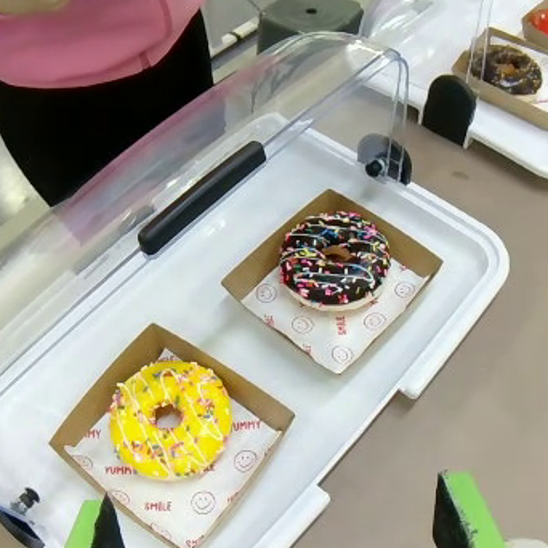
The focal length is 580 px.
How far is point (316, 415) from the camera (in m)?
0.45
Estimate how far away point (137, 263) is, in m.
0.33
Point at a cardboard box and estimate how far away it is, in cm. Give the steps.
Location: (156, 340)
Opposite edges: (98, 380), (245, 489)
Apparent size = √((245 − 98)² + (489 − 380)²) = 183 px
True size ≈ 14.2 cm
Depth = focal length × true size / apparent size = 580 × 14.2 / 183 = 45.0 cm
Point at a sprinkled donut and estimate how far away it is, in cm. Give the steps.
Location: (334, 263)
Opposite edges: (281, 261), (390, 261)
Apparent size = 390 − 281 = 109 px
True size ≈ 9.1 cm
Depth = focal length × true size / apparent size = 580 × 9.1 / 109 = 48.4 cm
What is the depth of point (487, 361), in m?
0.47
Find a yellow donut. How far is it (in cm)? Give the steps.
Location: (185, 391)
Opposite edges: (111, 420), (231, 420)
Apparent size = 231 − 111 = 120 px
True size ≈ 9.1 cm
Depth = focal length × true size / apparent size = 580 × 9.1 / 120 = 44.0 cm
